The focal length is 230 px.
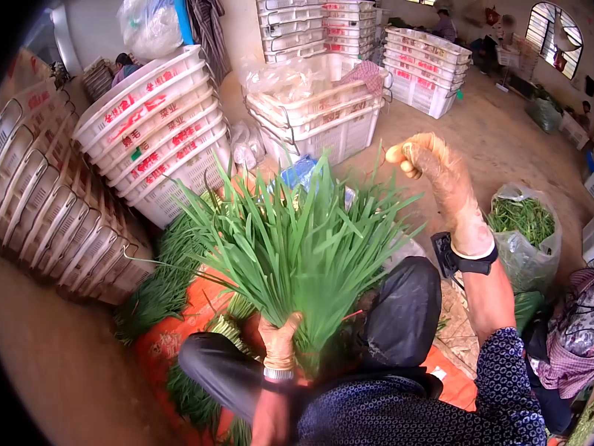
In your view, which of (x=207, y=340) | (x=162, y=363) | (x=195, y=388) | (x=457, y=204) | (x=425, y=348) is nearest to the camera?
(x=457, y=204)

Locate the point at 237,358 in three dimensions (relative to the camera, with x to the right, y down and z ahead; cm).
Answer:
(-15.3, 32.8, 47.5)

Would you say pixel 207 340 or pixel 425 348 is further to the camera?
pixel 207 340

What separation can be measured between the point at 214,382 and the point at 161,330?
644 mm

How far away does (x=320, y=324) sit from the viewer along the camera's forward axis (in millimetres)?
417

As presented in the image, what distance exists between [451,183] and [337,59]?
1.373 m

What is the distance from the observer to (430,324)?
17.23 inches

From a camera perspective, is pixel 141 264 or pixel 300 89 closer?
pixel 300 89

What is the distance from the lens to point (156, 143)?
0.817 metres

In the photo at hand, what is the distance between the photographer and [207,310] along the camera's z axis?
0.895 m

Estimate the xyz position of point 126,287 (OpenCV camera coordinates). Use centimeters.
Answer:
(-81.3, 29.4, 82.0)

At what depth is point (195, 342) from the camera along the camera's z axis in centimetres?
44.9

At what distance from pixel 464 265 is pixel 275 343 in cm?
35.0

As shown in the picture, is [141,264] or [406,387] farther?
[141,264]

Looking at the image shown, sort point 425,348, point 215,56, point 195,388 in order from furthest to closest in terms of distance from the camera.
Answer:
point 215,56 → point 195,388 → point 425,348

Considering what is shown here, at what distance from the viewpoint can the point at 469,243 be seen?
220mm

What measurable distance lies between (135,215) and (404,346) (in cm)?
121.1

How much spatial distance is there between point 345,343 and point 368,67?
131.7 cm

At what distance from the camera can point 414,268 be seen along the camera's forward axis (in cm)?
49.0

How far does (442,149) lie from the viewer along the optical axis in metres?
0.209

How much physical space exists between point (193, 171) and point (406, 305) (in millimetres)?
1084

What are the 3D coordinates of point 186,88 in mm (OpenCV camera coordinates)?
(-483, -555, 757)

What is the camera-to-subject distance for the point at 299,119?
0.869 meters
